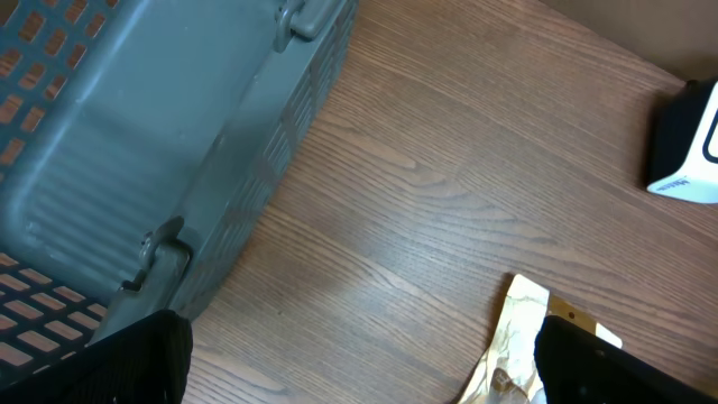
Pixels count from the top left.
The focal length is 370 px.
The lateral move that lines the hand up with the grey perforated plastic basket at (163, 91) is 22 cm left.
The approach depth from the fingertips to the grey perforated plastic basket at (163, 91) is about 34 cm.
